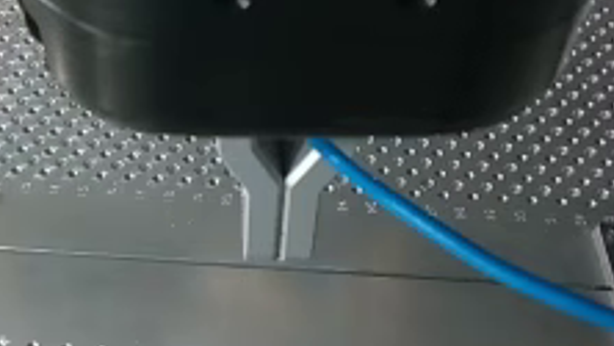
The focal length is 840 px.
Input: distance camera the point at (x=45, y=267)
Report lengths in mm.
Output: The point at (x=45, y=267) sits about 521 mm away.
Input: Could you work out the distance between the point at (x=189, y=283) and the point at (x=427, y=242)? Report lengths in mm.
Output: roughly 161 mm
Input: For this image, determine the depth of the point at (x=427, y=242). Report lengths in mm.
Output: Around 568 mm.
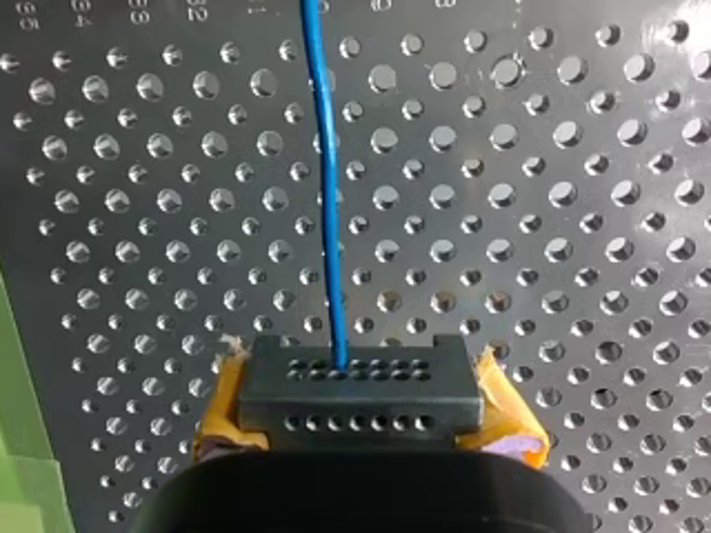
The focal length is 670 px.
Input: distance camera the point at (x=663, y=132)
Report lengths in mm.
Output: The point at (x=663, y=132) sits about 219 mm away.
Input: Could you work out the distance between the point at (x=32, y=103) and the point at (x=596, y=378)? Report lengths in mm.
Output: roughly 230 mm
Input: For this image, determine the depth of the point at (x=596, y=378). Report lengths in mm.
Output: Around 253 mm.
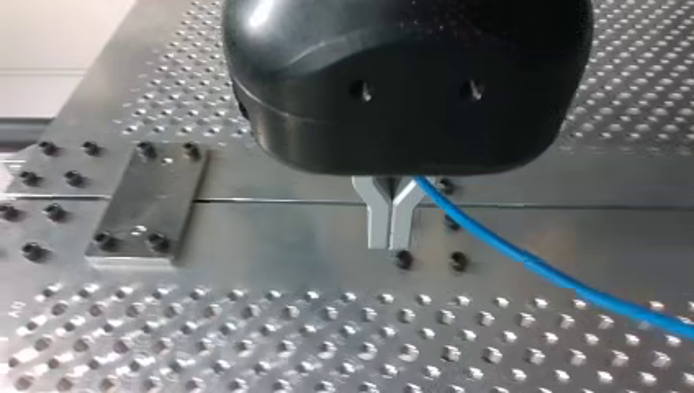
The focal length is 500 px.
Input: distance camera the point at (x=477, y=210)
Report lengths in mm.
Output: The point at (x=477, y=210) sits about 307 mm away.
Input: Could you work out the distance between the point at (x=477, y=210) and the point at (x=130, y=238)? Report lengths in mm.
Output: roughly 206 mm
Input: For this image, determine the depth of the point at (x=267, y=158). Report lengths in mm.
Output: Around 341 mm.
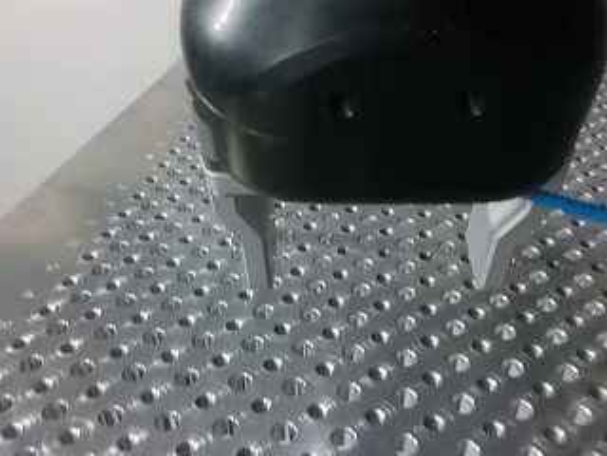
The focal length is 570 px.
Input: distance camera the point at (x=52, y=122)
Report lengths in mm.
Output: The point at (x=52, y=122) sits about 1348 mm away.
Input: Could you work out the distance between the point at (x=165, y=424) and the point at (x=213, y=380)? Report lengths in mm.
Output: roughly 23 mm
Input: For this image, determine the depth of the point at (x=304, y=341). Report lengths in mm.
Output: Around 229 mm.
